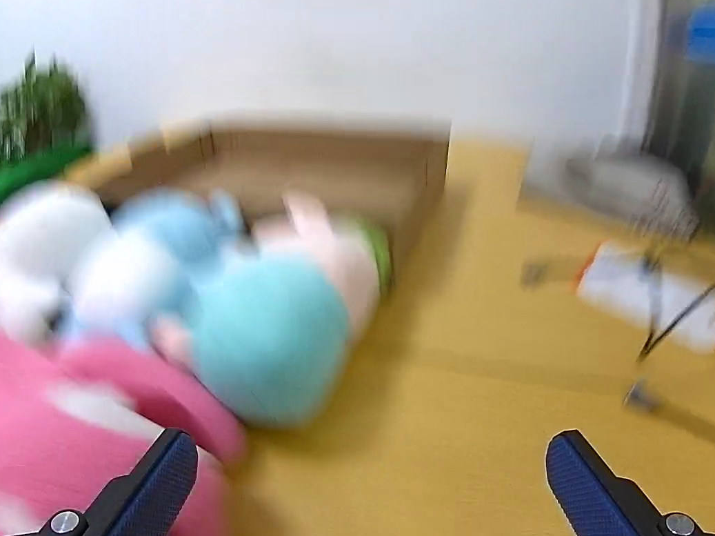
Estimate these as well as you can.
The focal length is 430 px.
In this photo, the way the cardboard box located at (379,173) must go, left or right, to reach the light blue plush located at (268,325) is left.
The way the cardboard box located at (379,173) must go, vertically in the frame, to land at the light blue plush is down.
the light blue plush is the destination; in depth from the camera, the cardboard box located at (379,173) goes closer
